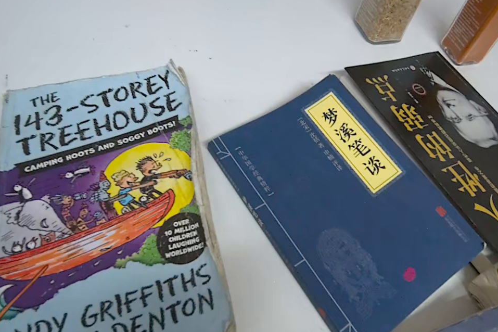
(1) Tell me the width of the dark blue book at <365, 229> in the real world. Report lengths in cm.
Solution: roughly 18.8 cm
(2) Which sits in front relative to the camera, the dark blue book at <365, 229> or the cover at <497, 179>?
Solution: the dark blue book
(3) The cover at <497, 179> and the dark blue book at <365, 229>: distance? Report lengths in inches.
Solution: roughly 5.9 in
